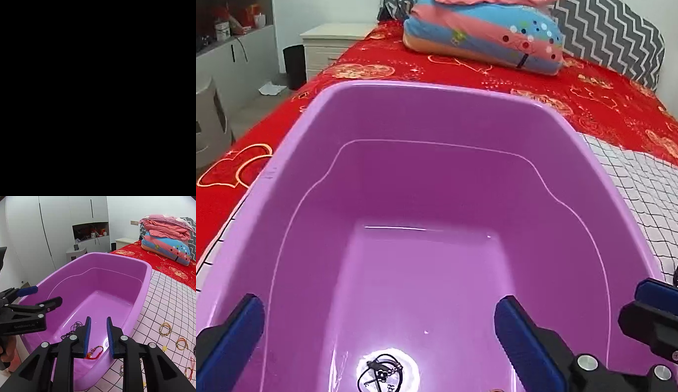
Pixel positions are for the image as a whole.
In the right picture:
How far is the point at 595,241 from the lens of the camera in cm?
21.7

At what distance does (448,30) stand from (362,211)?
88.3 cm

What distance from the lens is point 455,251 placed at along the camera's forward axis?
0.381 m

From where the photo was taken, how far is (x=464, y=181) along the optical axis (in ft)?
1.209

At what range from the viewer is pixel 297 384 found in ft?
0.583

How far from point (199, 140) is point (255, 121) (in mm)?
578

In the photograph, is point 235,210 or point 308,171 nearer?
point 308,171

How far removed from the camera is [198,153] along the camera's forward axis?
3.142ft

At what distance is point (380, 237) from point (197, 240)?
0.856 ft

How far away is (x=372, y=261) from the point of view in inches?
13.72

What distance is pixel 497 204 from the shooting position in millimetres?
383

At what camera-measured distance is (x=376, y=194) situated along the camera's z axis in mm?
372

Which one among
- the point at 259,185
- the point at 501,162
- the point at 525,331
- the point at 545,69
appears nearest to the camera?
the point at 525,331

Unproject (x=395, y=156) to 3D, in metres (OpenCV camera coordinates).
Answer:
(-0.047, -0.045, 0.345)

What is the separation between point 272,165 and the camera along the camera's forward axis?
17.5cm

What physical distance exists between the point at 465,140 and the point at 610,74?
172.8cm

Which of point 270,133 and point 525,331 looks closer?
point 525,331

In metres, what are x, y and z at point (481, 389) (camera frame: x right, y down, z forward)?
(0.052, 0.186, 0.253)

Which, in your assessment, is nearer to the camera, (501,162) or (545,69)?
(501,162)

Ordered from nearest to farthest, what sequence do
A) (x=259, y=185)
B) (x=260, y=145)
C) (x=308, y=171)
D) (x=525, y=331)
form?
(x=525, y=331) → (x=259, y=185) → (x=308, y=171) → (x=260, y=145)

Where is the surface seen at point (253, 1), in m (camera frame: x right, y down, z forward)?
(-1.247, -1.473, 1.593)

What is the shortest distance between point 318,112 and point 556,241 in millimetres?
246

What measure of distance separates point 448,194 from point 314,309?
21.1 cm
